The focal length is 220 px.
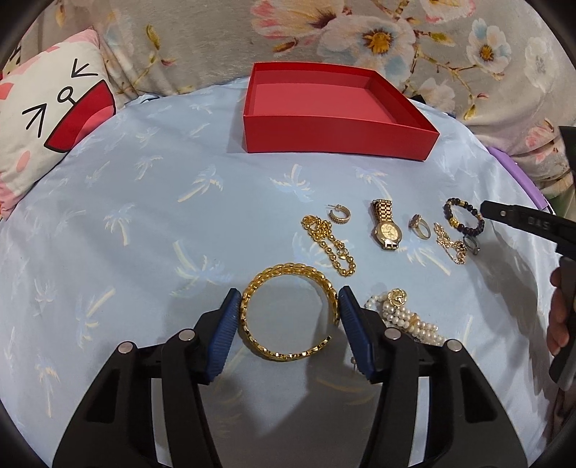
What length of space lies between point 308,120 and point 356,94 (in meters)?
0.242

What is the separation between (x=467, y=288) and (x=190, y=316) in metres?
0.213

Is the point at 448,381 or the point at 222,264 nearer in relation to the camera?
the point at 448,381

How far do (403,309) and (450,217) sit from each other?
14.0cm

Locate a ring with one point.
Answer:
(419, 227)

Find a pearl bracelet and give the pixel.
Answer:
[403, 317]

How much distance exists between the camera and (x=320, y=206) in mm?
186

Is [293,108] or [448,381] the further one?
[293,108]

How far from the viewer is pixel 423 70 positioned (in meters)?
0.349

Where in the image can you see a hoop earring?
(338, 214)

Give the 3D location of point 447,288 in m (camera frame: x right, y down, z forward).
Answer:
(0.127, 0.044, 0.140)

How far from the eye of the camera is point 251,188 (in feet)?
0.642

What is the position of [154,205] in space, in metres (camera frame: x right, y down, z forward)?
(-0.122, -0.026, 0.175)

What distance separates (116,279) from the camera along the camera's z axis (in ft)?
0.409

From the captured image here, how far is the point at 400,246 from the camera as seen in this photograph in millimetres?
164

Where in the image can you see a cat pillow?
[54,119]

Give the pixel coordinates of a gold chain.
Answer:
[331, 245]

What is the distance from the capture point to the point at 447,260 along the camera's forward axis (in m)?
0.157

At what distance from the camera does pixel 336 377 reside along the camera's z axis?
0.101m

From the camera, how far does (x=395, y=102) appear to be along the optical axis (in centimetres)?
29.7

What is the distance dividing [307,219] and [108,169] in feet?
0.869

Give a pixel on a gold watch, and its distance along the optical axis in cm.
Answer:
[385,227], 16.6 cm

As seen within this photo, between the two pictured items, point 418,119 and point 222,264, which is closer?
point 222,264
